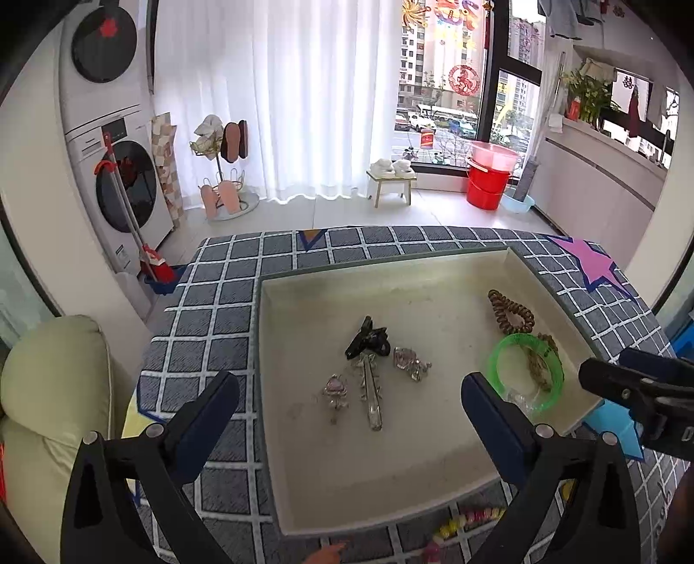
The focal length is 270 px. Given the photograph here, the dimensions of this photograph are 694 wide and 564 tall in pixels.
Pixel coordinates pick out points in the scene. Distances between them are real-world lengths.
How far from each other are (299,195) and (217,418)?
1818 millimetres

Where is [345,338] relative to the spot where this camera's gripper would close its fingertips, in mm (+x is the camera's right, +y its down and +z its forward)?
(-3, 1, 95)

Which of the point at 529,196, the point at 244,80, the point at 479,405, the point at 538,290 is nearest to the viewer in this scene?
the point at 479,405

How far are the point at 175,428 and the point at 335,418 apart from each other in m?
0.130

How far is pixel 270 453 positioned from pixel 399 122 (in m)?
1.929

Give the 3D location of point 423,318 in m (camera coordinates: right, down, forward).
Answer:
(0.069, 0.020, 0.242)

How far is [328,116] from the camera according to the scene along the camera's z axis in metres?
1.349

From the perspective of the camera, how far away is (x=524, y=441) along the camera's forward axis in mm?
57

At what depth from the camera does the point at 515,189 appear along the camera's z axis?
1.710 metres

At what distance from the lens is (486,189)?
5.161 feet

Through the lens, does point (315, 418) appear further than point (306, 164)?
No

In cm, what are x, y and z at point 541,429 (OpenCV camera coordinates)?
(6.0, 4.1, 6.0)

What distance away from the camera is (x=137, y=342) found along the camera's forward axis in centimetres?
78.1

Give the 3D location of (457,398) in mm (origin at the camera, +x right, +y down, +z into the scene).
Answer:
(83, 79, 183)

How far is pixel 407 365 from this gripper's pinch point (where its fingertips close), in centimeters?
8.7

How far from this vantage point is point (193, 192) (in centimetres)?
154.9

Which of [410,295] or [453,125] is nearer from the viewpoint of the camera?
[410,295]

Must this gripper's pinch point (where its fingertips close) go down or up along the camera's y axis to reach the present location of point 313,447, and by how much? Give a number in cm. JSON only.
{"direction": "down", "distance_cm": 6.7}

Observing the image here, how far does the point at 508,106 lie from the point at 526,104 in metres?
0.180

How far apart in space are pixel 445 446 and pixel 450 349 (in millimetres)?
86

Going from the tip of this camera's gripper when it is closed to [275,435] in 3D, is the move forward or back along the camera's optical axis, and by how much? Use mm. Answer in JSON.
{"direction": "forward", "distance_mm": 26}

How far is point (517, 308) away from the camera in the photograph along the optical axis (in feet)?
0.763

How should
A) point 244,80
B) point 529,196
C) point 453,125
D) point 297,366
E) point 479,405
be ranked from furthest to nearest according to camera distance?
point 529,196 > point 453,125 > point 244,80 > point 297,366 > point 479,405

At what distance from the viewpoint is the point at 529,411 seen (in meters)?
0.168

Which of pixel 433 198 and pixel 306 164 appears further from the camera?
pixel 433 198

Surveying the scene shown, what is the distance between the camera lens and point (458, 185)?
1820mm

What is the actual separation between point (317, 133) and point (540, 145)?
168.6 cm
